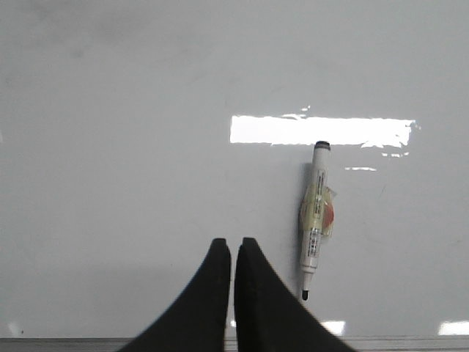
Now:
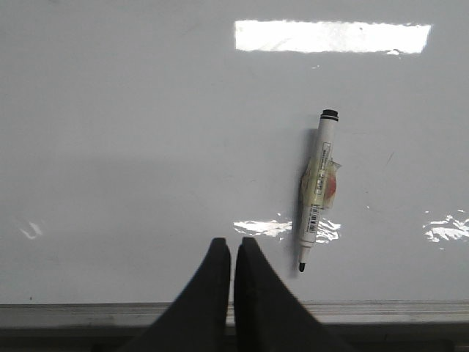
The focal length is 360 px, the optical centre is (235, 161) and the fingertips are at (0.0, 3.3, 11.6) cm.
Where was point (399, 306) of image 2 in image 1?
[408, 342]
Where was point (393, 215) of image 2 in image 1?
[390, 244]
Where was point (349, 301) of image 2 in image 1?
[356, 336]
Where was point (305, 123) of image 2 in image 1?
[300, 158]
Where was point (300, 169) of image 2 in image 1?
[298, 200]
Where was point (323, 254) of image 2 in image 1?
[325, 281]
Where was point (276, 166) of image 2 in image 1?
[275, 197]
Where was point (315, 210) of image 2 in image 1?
[314, 234]
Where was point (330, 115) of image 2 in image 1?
[323, 145]
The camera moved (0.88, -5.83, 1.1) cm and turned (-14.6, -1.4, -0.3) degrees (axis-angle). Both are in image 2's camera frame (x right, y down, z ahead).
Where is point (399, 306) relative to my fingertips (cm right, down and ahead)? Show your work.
Match in image 1: (408, 342)
Lens distortion: small
Corrected for the turn = (408, 342) rotated by (14.6, 1.4, 0.3) degrees = (403, 240)
Shift in y = 240 - 306 = -66 px
Pixels from centre = 240 - 161 = 79 px
Depth = (focal length * move down - pixels from centre * move ahead) / shift = (360 * (-5.83) - 79 * 1.1) / (-66) = (-2098.8 - 86.9) / (-66) = -2185.7 / (-66) = 33.1 cm
Right of the camera: about 14.9 cm
Down from the camera: about 13.2 cm
From the fingertips = (right, down, depth) - fingertips = (14.9, 13.2, 33.1) - (0.0, 3.3, 11.6) = (14.9, 9.9, 21.5) cm
Between the fingers? no
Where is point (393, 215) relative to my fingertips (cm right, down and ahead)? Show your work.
Match in image 1: (390, 244)
Lens distortion: small
Corrected for the turn = (390, 244) rotated by (14.6, 1.4, 0.3) degrees = (396, 152)
Shift in y = 152 - 215 = -63 px
Pixels from centre = 152 - 161 = -9 px
Depth = (focal length * move down - pixels from centre * move ahead) / shift = (360 * (-5.83) - (-9) * 1.1) / (-63) = (-2098.8 - (-9.9)) / (-63) = -2088.9 / (-63) = 33.2 cm
Right of the camera: about 14.4 cm
Down from the camera: about 4.9 cm
From the fingertips = (right, down, depth) - fingertips = (14.4, 4.9, 33.2) - (0.0, 3.3, 11.6) = (14.4, 1.6, 21.6) cm
Between the fingers? no
